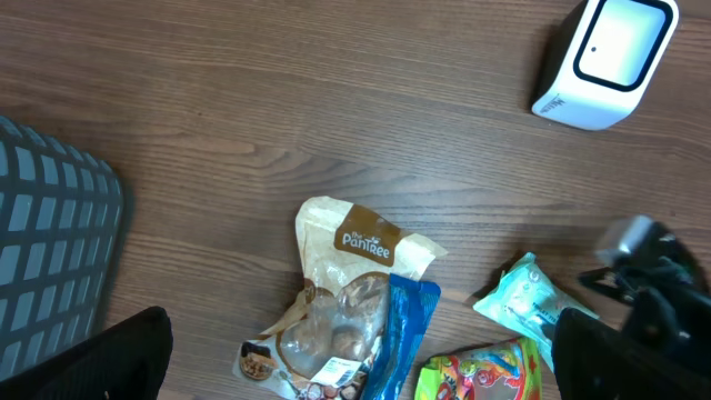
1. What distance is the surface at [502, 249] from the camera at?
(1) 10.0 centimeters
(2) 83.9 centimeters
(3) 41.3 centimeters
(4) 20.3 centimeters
(3) 41.3 centimeters
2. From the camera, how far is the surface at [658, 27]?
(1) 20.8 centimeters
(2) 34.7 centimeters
(2) 34.7 centimeters
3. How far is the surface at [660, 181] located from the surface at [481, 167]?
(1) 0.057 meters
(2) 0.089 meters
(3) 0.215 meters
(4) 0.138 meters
(3) 0.215 meters
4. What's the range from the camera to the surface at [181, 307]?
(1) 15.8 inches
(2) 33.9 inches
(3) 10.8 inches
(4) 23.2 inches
(1) 15.8 inches
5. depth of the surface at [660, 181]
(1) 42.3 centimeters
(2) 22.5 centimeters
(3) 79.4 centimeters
(1) 42.3 centimeters
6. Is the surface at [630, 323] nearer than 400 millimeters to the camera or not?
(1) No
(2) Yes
(2) Yes
